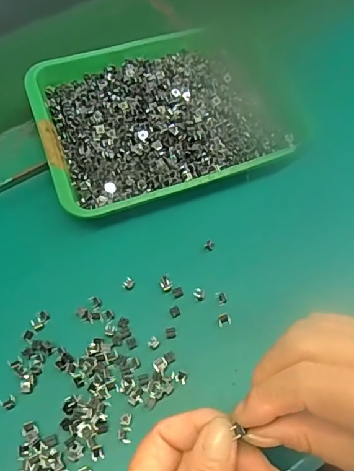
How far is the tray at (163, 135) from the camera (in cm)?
39.3
